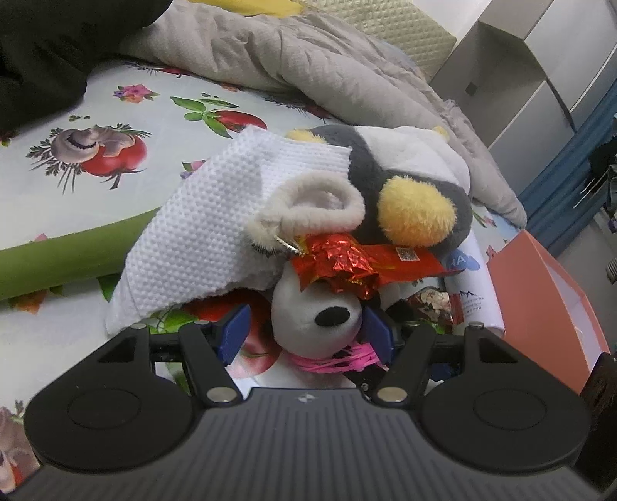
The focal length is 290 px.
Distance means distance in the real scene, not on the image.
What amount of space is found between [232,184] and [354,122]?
39.3cm

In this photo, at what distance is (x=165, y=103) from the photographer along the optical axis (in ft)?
0.96

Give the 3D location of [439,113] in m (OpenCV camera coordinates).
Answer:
(0.409, -0.397, 0.764)

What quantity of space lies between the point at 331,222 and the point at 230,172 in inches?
2.51

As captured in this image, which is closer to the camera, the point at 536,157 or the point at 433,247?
the point at 433,247

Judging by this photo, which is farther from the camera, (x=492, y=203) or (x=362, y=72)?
(x=492, y=203)

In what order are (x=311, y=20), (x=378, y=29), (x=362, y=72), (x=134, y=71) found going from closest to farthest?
(x=134, y=71) → (x=362, y=72) → (x=311, y=20) → (x=378, y=29)

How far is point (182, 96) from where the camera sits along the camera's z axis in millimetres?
320

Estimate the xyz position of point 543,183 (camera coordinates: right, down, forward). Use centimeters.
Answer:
(196.5, -48.4, 177.1)

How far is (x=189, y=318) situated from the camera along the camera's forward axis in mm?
166

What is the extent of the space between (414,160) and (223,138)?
20.0cm

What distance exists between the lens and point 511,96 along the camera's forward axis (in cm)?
141.1

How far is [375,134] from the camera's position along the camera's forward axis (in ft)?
0.85

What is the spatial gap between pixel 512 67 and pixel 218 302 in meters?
2.32

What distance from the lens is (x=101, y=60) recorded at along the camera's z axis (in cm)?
29.5

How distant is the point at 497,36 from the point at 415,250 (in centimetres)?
208.6

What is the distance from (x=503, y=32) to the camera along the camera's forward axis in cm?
110.6

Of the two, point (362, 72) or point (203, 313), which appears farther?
point (362, 72)

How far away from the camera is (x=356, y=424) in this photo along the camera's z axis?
5.0 centimetres

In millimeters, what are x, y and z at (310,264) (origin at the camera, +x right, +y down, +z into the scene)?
(1, 12, 148)

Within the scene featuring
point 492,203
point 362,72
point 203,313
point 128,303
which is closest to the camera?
point 128,303

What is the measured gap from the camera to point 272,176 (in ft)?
0.56

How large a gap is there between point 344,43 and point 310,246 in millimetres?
835
